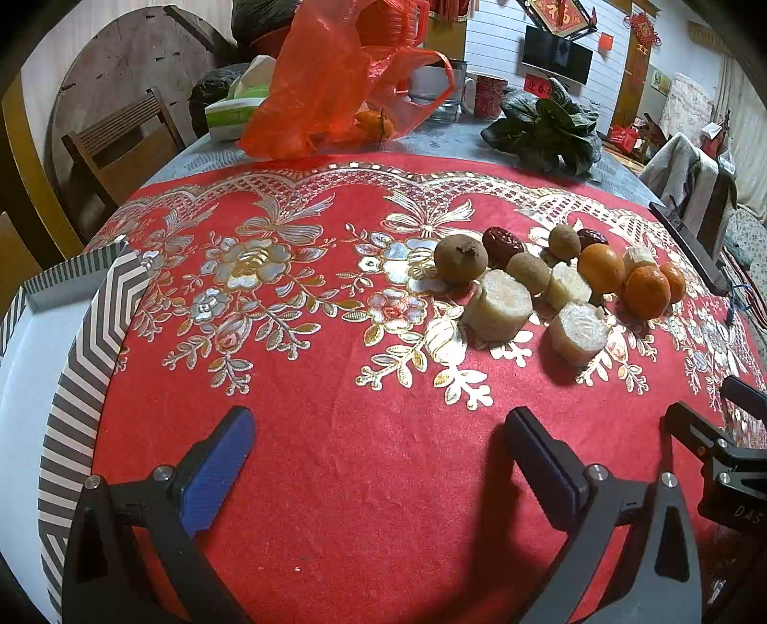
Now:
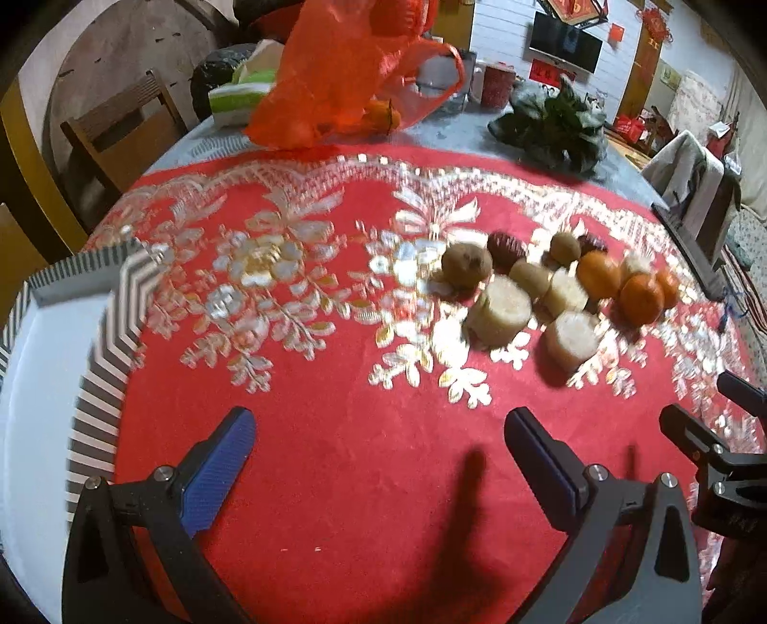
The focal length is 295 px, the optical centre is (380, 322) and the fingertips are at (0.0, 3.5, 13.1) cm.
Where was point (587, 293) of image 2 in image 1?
[590, 286]
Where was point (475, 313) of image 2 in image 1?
[471, 307]
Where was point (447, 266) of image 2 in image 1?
[440, 262]
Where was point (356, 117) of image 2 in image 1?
[347, 125]
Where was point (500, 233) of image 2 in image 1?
[495, 228]
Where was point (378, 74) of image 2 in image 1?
[367, 80]
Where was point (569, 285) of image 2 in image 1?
[570, 279]
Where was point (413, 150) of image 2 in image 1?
[406, 158]
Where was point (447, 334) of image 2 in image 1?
[442, 332]
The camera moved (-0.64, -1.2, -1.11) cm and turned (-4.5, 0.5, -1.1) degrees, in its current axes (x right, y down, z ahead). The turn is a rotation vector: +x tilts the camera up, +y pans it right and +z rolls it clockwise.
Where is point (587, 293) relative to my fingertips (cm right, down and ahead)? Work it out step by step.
In image 1: (590, 286)
Lens distortion: large, but it mostly cancels out here
With the camera's turn undone = (590, 286) rotated by (4.5, -0.5, 1.1) degrees = (590, 267)
Parallax in y = 267 - 293 = -26 px
Pixels from centre = 267 - 322 = -55 px
Depth = (focal length * move down - pixels from centre * move ahead) / parallax = (295 * (-1.2) - (-55) * (-1.11)) / (-26) = (-354 - 61.05) / (-26) = -415.05 / (-26) = 16.0 cm
Right of the camera ~ 13.8 cm
Down from the camera ~ -1.9 cm
From the fingertips = (right, down, depth) - fingertips = (13.8, -1.9, 16.0) - (0.0, 3.5, 13.1) = (13.8, -5.4, 2.9) cm
Between the fingers? no
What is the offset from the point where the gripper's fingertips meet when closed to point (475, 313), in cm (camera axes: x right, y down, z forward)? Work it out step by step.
In image 1: (471, 307)
Lens distortion: small
With the camera's turn undone = (471, 307) rotated by (4.5, -0.5, 1.1) degrees = (469, 285)
Parallax in y = 285 - 313 = -28 px
Pixels from centre = 285 - 322 = -37 px
Depth = (focal length * move down - pixels from centre * move ahead) / parallax = (295 * (-1.2) - (-37) * (-1.11)) / (-28) = (-354 - 41.07) / (-28) = -395.07 / (-28) = 14.1 cm
Right of the camera ~ 4.7 cm
Down from the camera ~ -0.5 cm
From the fingertips = (right, down, depth) - fingertips = (4.7, -0.5, 14.1) - (0.0, 3.5, 13.1) = (4.7, -4.0, 1.0) cm
Between the fingers? no
